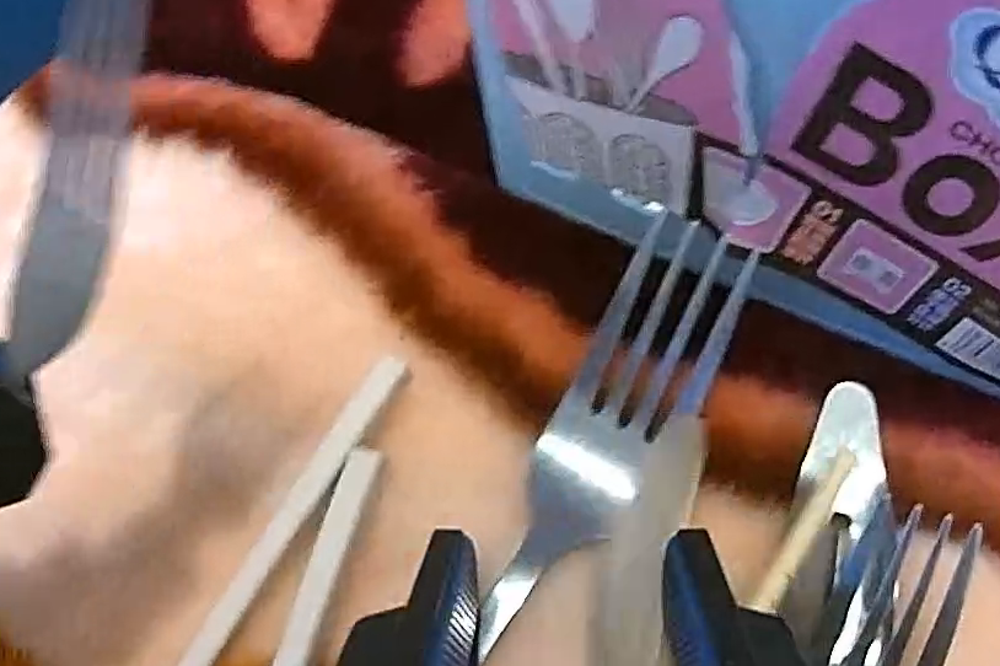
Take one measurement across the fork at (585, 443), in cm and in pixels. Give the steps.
Real size ≈ 2.0 cm
Edges: (548, 424), (640, 471)
Apparent size = √((640 - 548)² + (471 - 424)²) = 103 px
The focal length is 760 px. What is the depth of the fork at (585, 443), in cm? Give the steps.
Depth = focal length × real size / apparent size = 760 × 2.0 / 103 = 14.8 cm
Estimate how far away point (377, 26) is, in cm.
22.0
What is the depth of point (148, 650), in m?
0.125
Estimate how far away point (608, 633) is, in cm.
12.4
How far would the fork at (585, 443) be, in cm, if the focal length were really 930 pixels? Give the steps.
Depth = focal length × real size / apparent size = 930 × 2.0 / 103 = 18.1 cm
